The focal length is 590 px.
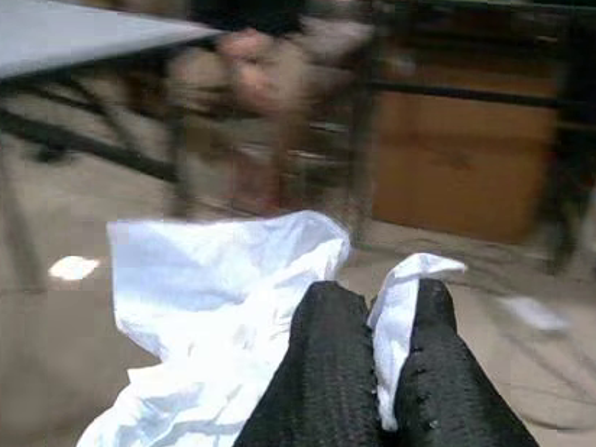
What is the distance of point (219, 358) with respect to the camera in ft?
0.360

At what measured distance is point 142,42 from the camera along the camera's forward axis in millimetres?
942

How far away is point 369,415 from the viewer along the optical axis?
0.195ft

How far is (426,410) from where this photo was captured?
0.193 feet

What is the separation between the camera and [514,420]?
6.3cm

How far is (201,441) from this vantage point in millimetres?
93

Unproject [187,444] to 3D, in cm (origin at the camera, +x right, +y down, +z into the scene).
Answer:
(-1.8, 3.6, 9.3)

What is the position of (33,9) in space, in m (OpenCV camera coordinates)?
(-0.474, -0.383, 1.098)

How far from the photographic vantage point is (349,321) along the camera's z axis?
0.072 meters

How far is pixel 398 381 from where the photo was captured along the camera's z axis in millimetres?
66

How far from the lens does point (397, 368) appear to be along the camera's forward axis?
6.8cm
